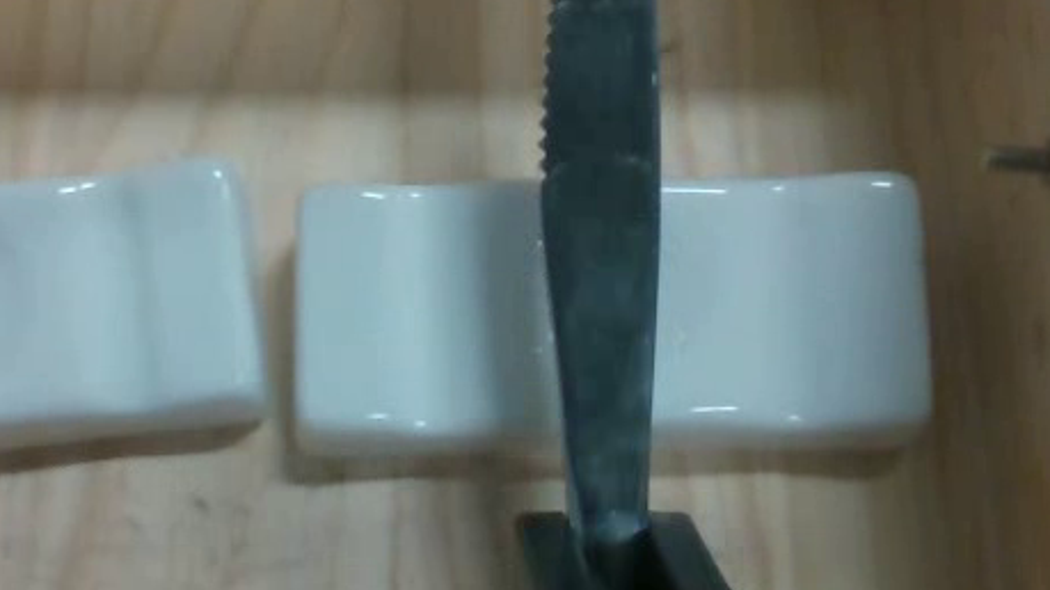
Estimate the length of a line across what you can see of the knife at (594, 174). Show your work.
True size ≈ 1.5 cm
Edges: (543, 174), (659, 174)
Size in pixels = 659 − 543 = 116 px
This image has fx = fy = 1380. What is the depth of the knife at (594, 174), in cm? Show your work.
Depth = focal length × true size ÷ size in pixels = 1380 × 1.5 ÷ 116 = 17.8 cm
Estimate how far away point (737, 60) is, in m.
0.263
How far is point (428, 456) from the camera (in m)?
0.239
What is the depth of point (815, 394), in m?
0.225
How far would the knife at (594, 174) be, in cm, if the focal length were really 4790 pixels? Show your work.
Depth = focal length × true size ÷ size in pixels = 4790 × 1.5 ÷ 116 = 61.9 cm
